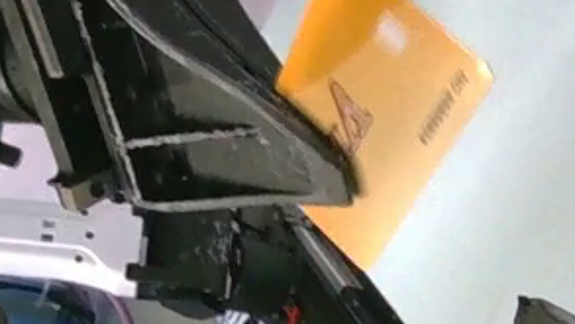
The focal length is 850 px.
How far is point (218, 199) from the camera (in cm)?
26.9
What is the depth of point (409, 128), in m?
0.22
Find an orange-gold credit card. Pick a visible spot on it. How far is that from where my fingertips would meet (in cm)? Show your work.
Where the fingertips would meet: at (261, 309), depth ≈ 14.9 cm
Orange-gold credit card: at (387, 81), depth ≈ 21.8 cm
Forward = object depth − fingertip depth = 21.8 − 14.9 = 6.9 cm
Right of the fingertips ≈ 3.2 cm
Down from the fingertips ≈ -5.1 cm
Distance = √(forward² + right² + down²) = √(6.9² + 3.2² + (-5.1)²) = 9.2 cm
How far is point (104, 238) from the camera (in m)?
0.61
